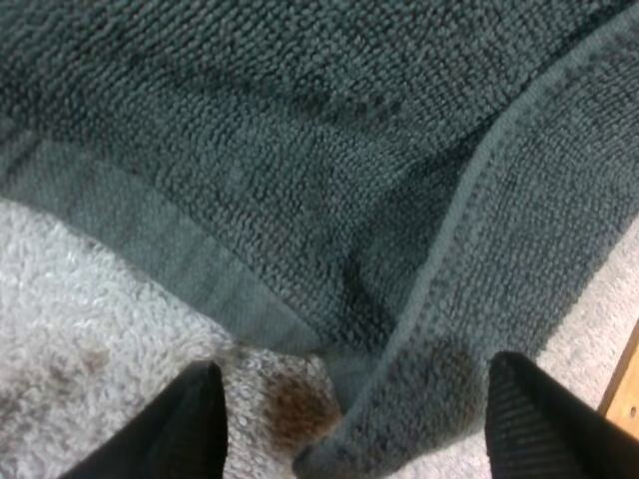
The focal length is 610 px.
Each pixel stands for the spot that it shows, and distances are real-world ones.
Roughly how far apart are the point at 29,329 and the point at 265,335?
0.047 m

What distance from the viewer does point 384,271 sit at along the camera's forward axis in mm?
148

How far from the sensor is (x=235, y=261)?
0.422ft

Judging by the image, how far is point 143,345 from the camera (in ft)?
0.418

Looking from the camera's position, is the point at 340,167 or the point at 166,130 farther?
the point at 340,167

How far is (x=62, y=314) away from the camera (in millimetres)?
118

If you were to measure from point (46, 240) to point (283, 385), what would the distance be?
0.063m

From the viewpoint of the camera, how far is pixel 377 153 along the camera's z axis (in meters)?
0.146

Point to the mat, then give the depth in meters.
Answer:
[294,398], 0.150 meters

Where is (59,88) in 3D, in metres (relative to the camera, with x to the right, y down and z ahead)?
(-0.049, -0.029, 0.109)

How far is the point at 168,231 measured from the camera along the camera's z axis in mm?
122

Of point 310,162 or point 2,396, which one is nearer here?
point 2,396

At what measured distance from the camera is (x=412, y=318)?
0.129m

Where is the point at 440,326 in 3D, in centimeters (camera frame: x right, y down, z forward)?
(2.3, 1.7, 13.2)

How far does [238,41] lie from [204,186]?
0.029 meters

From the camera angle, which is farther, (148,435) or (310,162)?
(310,162)

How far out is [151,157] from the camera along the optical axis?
120mm

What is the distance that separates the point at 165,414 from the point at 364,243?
7.3 centimetres
